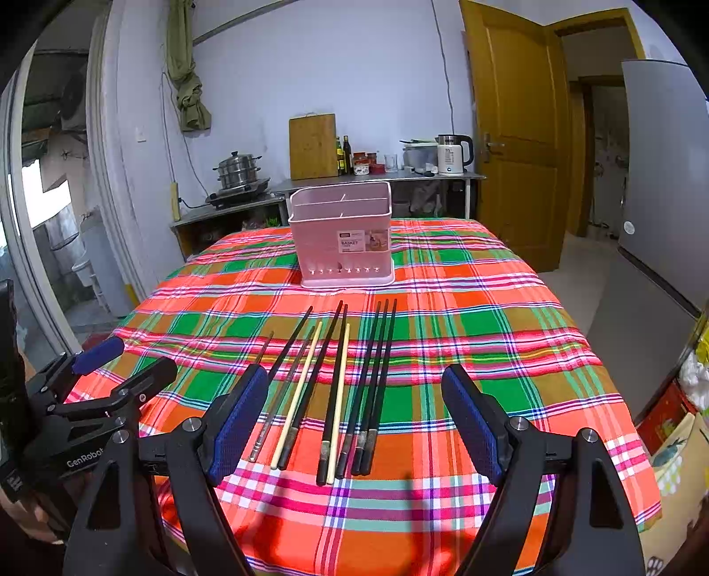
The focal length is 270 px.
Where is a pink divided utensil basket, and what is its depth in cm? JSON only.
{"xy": [340, 224], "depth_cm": 36.4}
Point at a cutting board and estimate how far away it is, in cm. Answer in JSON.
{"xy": [313, 146], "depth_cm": 157.2}
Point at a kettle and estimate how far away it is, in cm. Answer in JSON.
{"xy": [451, 162], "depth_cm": 127.9}
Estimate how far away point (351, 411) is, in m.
0.225
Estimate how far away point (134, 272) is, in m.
1.146
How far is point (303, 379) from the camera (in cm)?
26.0
